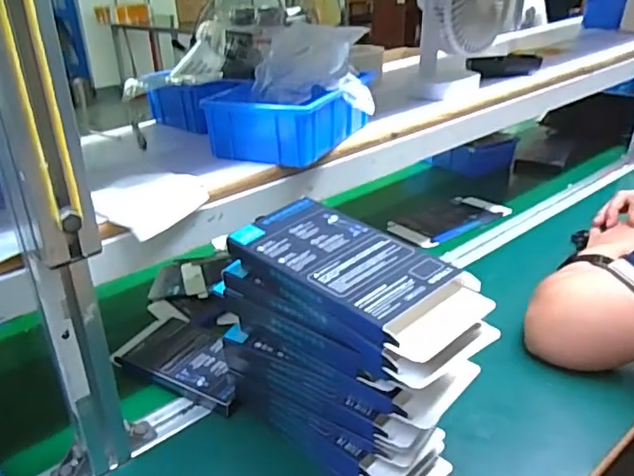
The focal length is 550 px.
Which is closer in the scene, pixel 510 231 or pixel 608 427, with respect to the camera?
pixel 608 427

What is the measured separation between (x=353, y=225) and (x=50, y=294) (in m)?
0.253

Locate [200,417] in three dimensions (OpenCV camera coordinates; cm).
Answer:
(-12.9, 19.6, 57.5)

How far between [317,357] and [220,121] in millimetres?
293

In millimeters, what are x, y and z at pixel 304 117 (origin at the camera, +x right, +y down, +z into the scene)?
(-16, -121, 564)

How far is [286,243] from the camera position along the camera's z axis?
0.445 m

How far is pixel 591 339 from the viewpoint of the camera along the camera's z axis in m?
0.621

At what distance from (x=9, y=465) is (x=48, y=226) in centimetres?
29.6

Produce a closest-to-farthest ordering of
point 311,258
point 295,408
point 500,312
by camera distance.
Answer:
point 311,258
point 295,408
point 500,312

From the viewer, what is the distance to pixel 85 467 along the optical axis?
493 mm

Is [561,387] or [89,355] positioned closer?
[89,355]

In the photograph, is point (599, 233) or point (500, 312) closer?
point (500, 312)

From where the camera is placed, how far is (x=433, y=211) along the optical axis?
1060 mm

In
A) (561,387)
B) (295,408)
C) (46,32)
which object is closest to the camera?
(46,32)

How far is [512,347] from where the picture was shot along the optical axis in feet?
2.252

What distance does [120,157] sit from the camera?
26.16 inches

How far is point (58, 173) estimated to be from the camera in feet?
1.118

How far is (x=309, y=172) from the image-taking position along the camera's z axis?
24.67 inches

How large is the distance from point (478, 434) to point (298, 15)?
1938 millimetres

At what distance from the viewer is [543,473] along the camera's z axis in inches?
20.76

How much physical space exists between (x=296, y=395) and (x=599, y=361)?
1.142 feet

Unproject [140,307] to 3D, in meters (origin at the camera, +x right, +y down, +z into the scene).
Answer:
(-0.262, 0.102, 0.771)
